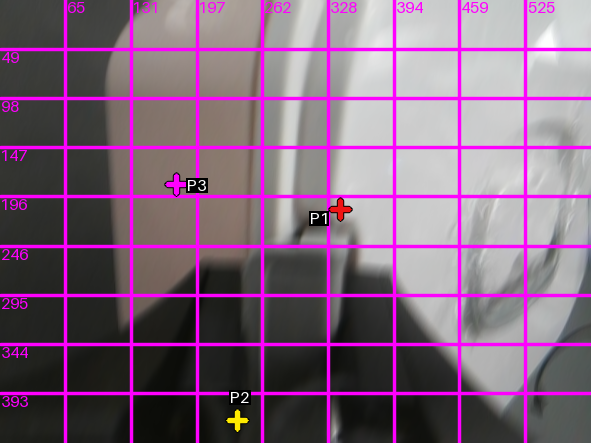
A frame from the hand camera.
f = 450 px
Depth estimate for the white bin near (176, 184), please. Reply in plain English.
The camera is 11.8 centimetres from the white bin near (176, 184).
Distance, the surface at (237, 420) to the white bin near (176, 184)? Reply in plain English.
I get 5.9 centimetres.
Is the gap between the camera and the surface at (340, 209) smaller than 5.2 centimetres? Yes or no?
No
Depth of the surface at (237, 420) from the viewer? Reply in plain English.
8.5 centimetres from the camera.
